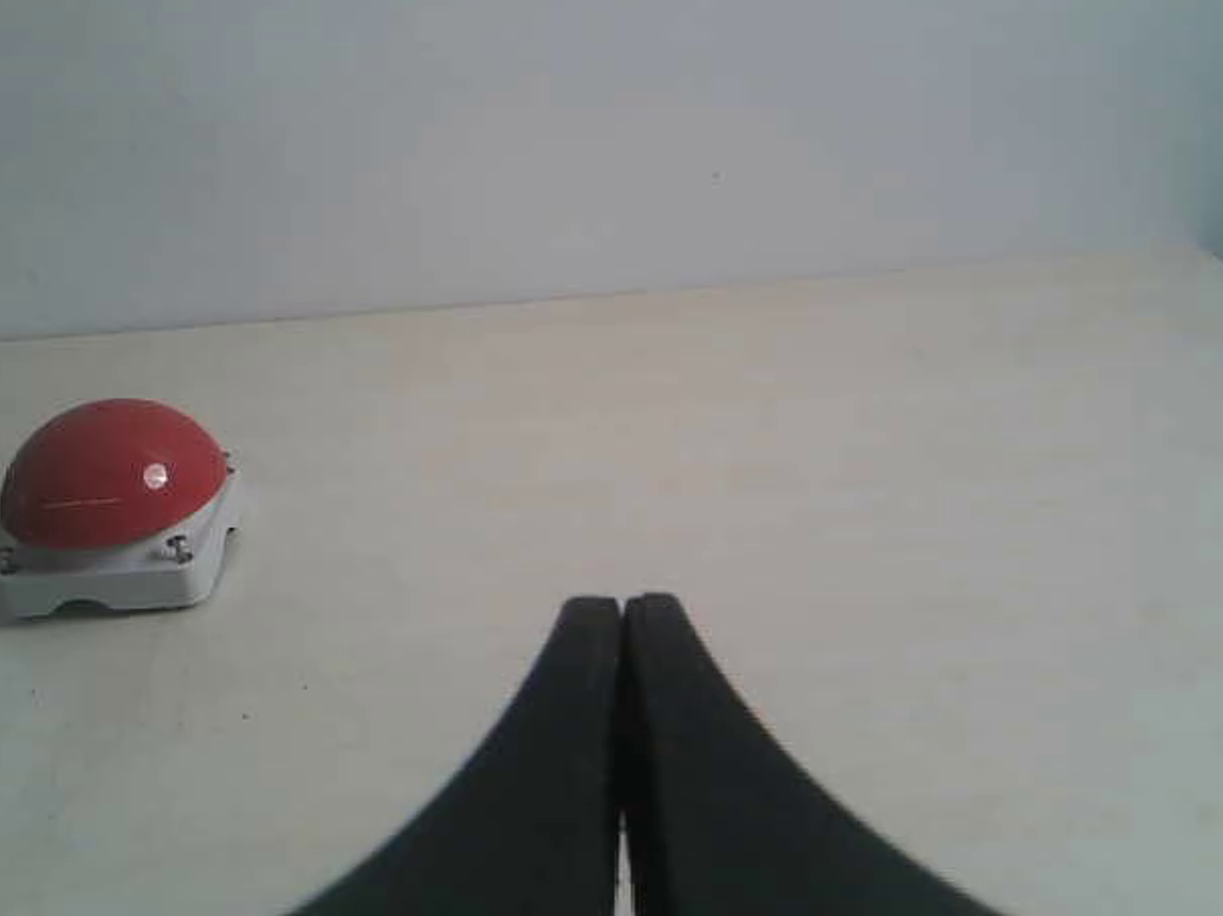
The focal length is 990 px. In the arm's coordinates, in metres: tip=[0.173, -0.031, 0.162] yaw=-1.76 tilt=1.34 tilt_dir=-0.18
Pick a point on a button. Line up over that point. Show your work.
Button: pixel (116, 476)
Spot straight below the gripper: below the image
Offset right in the image ≈ -0.214 m
Offset up in the image ≈ 0.250 m
Image right, in the arm's axes = (cos(yaw), sin(yaw)) = (cos(-1.76), sin(-1.76)) = (-0.188, -0.982)
Image up, in the arm's axes = (-sin(yaw), cos(yaw)) = (0.982, -0.188)
Move = offset right · image right + offset up · image up = -0.214 · (-0.188, -0.982) + 0.250 · (0.982, -0.188) = (0.286, 0.163) m
New position = tip + move = (0.173, -0.031) + (0.286, 0.163) = (0.459, 0.132) m
Length of the move = √(0.286² + 0.163²) = 0.329 m
Lined up to begin with (within 0.02 m)? 0.329 ≥ 0.02, so no
